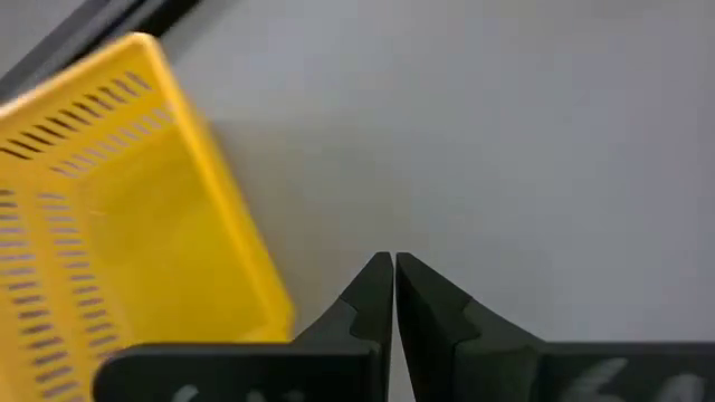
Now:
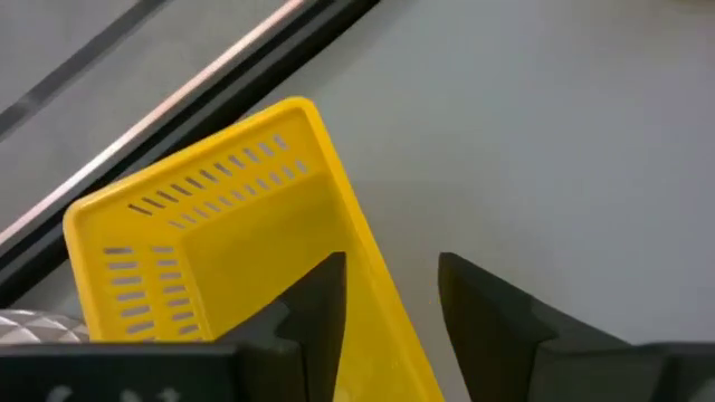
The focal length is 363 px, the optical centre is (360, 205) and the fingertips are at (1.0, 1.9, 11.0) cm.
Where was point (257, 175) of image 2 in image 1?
[119, 125]
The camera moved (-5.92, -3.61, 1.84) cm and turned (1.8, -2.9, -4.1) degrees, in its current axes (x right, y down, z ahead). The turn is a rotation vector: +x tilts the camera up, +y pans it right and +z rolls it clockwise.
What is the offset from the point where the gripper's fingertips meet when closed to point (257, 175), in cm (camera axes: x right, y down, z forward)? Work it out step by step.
In image 1: (119, 125)
Lens distortion: small
Corrected for the turn = (119, 125) rotated by (-1.8, 2.9, 4.1) degrees = (152, 123)
Shift in x = 152 − 257 = -105 px
Pixels from centre = 152 − 360 = -208 px
Depth = (focal length × move right − pixels from centre × move ahead) ÷ shift = (363 × (-5.92) − (-208) × 1.84) ÷ (-105) = (-2148.96 − (-382.72)) ÷ (-105) = -1766.24 ÷ (-105) = 16.8 cm
Right of the camera = (x − centre x) × depth ÷ focal length = (257 − 360) × 16.8 ÷ 363 = -4.8 cm
Down from the camera = (y − centre y) × depth ÷ focal length = (175 − 205) × 16.8 ÷ 363 = -1.4 cm
From the fingertips = (right, down, depth) − fingertips = (-4.8, -1.4, 16.8) − (1.0, 1.9, 11.0) = (-5.8, -3.3, 5.8) cm
Between the fingers? no
